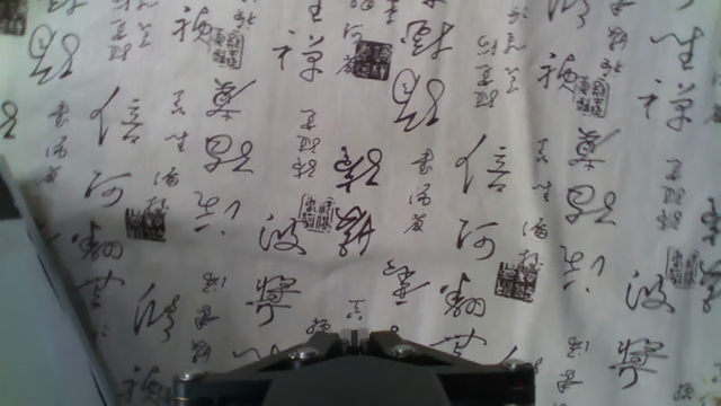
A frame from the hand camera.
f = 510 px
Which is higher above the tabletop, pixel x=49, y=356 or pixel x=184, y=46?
pixel x=49, y=356
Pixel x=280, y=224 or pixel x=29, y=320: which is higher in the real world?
pixel x=29, y=320
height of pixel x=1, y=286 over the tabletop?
approx. 7.8 centimeters
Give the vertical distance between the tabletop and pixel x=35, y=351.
approx. 7.3 centimeters
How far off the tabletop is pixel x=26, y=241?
approx. 4.0 centimeters
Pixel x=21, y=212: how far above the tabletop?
approx. 3.0 centimeters
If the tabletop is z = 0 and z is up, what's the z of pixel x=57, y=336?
approx. 5.2 centimeters
